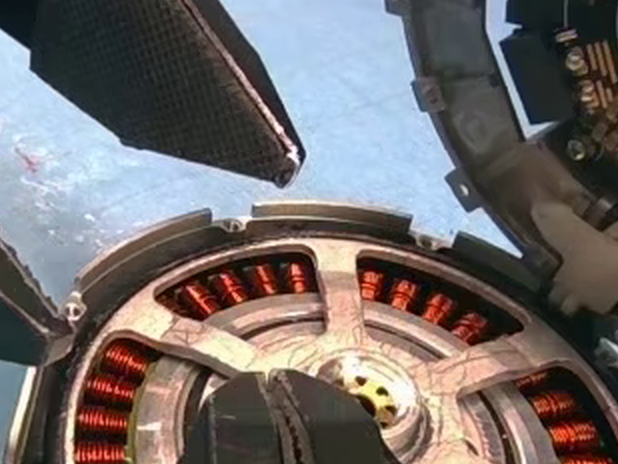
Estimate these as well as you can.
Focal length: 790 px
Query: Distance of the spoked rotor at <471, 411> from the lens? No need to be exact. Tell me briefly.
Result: Approximately 12 cm.
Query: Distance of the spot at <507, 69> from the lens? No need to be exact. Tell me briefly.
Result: Approximately 13 cm.
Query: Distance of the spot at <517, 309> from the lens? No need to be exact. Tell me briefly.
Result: Approximately 13 cm.
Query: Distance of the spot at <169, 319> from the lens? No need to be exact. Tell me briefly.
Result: Approximately 12 cm.
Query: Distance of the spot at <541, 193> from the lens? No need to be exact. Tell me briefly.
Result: Approximately 13 cm.
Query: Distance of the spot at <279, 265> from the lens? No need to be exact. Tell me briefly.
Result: Approximately 14 cm.
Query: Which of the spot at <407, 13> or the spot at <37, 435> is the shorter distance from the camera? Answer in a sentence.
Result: The spot at <37, 435> sits closer.
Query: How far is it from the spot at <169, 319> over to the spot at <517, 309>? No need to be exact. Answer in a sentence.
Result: I'd say 6 cm.
